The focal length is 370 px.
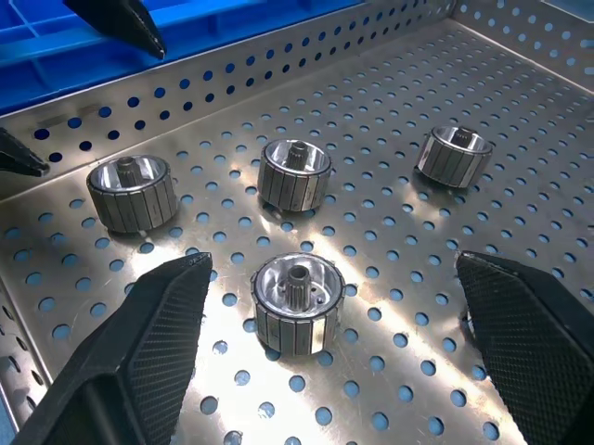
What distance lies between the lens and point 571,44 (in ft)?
1.037

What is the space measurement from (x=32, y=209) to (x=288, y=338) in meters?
0.147

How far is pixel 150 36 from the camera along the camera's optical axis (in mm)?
156

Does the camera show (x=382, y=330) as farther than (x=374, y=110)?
No

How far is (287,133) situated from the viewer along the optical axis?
242 mm

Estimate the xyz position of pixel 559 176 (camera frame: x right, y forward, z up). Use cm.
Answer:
(17.8, 24.5, 3.1)

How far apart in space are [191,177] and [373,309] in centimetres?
12.3

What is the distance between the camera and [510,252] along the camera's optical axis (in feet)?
0.661

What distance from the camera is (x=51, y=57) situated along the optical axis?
6.63 inches

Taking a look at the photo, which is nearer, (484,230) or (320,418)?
(320,418)

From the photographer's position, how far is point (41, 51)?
161 millimetres

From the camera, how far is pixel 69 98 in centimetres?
17.4

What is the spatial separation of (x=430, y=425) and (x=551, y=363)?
0.097 metres

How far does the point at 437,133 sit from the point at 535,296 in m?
0.174

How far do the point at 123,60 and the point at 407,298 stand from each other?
190mm

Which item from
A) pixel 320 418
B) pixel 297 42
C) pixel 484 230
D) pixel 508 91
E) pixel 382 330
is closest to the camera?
pixel 320 418

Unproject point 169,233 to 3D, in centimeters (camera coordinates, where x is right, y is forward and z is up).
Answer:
(-6.3, 18.6, -0.5)

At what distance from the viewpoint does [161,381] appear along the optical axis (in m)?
0.068

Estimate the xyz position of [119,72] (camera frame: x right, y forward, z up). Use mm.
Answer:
(-93, 194, 80)

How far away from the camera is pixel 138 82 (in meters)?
0.194

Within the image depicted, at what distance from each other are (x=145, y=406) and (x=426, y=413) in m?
0.124

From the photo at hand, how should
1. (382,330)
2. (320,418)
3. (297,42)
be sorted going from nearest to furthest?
1. (320,418)
2. (382,330)
3. (297,42)

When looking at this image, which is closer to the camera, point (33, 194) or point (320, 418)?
point (320, 418)
